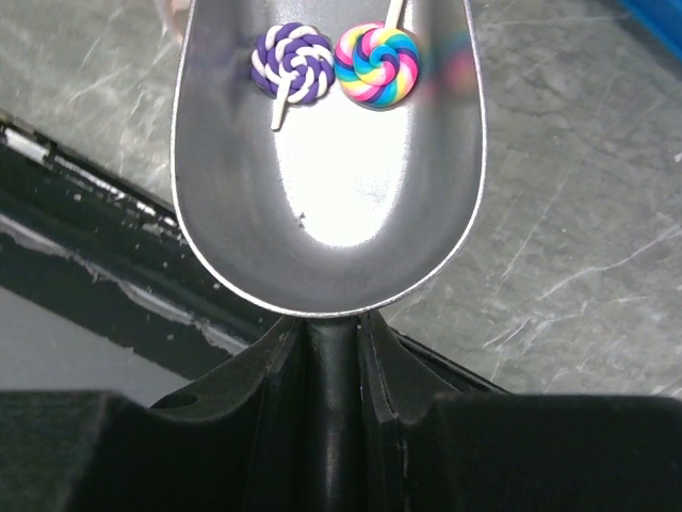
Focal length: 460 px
Q1. 0.39 m — is the spot at (408,176) closer than that to the camera?
A1. Yep.

Q2. need distance the spot at (88,144) to the spot at (648,118)
A rough figure will do.
A2. 0.39 m.

Q3. Say the depth of the spot at (218,404). A rough figure will do.
A3. 0.07 m.

Q4. i need the depth for the spot at (598,111)
A rough figure will do.
A4. 0.30 m.

Q5. In terms of distance to the camera, which is greater: the spot at (88,144) or the spot at (240,60)?
A5. The spot at (88,144).

